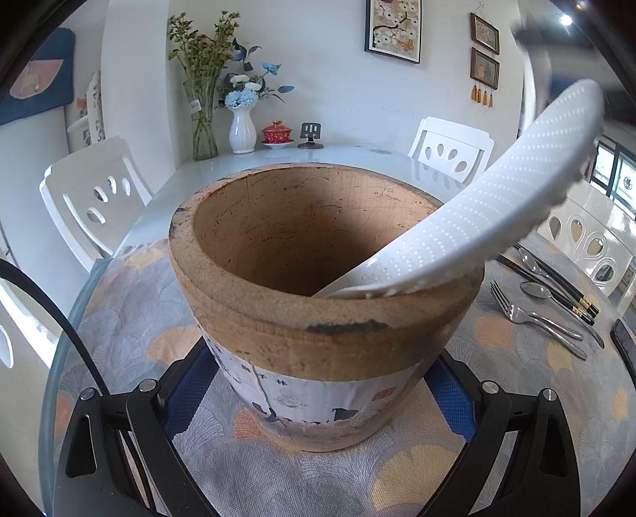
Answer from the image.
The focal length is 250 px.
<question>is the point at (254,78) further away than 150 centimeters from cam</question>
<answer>nope</answer>
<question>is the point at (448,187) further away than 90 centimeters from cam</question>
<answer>nope</answer>
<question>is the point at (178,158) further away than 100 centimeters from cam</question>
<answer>nope</answer>
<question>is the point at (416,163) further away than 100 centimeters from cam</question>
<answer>nope</answer>
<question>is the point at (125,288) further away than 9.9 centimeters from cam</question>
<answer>yep</answer>
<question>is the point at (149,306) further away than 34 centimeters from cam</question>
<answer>nope</answer>
